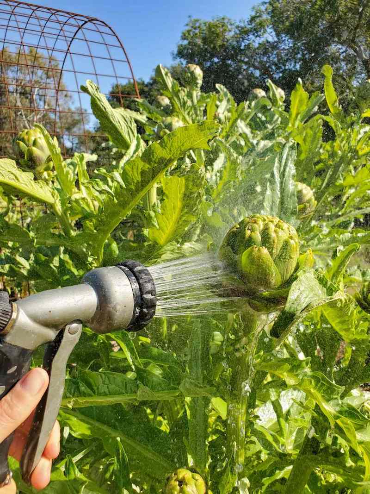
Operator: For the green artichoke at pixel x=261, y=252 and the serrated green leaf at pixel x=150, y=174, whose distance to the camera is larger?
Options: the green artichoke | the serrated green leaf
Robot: the serrated green leaf
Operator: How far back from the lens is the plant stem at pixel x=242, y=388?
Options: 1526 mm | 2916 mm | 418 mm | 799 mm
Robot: 799 mm
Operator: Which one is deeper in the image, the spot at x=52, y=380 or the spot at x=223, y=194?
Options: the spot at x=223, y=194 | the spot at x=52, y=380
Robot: the spot at x=223, y=194
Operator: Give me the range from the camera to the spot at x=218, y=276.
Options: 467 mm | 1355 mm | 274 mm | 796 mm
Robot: 796 mm
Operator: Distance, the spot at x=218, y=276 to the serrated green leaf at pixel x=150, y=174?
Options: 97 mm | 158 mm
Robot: 158 mm
